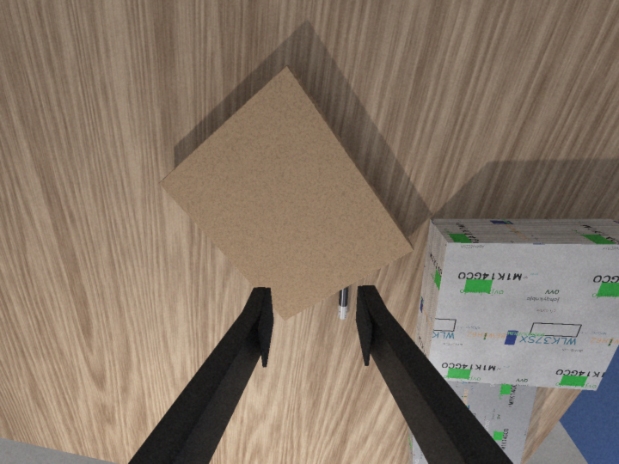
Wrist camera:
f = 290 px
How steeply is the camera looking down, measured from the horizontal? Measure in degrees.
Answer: about 66 degrees
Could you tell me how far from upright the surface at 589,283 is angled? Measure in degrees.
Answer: about 90 degrees
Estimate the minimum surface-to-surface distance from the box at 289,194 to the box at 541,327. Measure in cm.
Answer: about 2 centimeters
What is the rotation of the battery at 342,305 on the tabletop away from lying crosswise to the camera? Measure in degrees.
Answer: about 90 degrees
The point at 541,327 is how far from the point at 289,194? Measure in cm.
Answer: about 26 centimeters
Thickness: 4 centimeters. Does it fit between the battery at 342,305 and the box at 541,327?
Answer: yes
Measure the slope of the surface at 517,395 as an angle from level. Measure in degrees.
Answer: about 0 degrees
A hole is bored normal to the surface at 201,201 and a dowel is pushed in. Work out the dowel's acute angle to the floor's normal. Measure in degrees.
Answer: about 0 degrees
